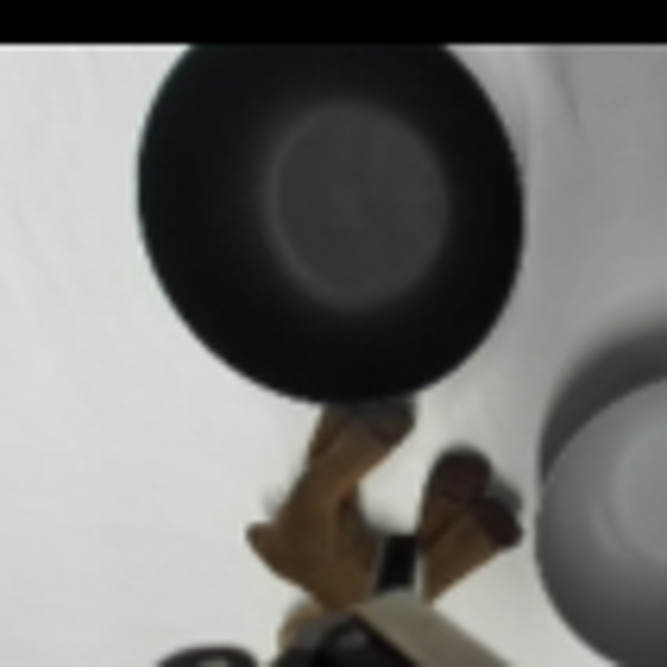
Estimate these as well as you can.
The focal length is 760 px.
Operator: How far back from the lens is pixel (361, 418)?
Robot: Around 40.8 cm.
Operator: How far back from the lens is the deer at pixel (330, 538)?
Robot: Around 40.6 cm.
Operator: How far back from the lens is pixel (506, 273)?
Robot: Around 34.9 cm.
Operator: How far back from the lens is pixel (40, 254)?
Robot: Around 46.9 cm.
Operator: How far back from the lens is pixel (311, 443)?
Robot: Around 44.0 cm.
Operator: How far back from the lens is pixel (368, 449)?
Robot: Around 39.6 cm.
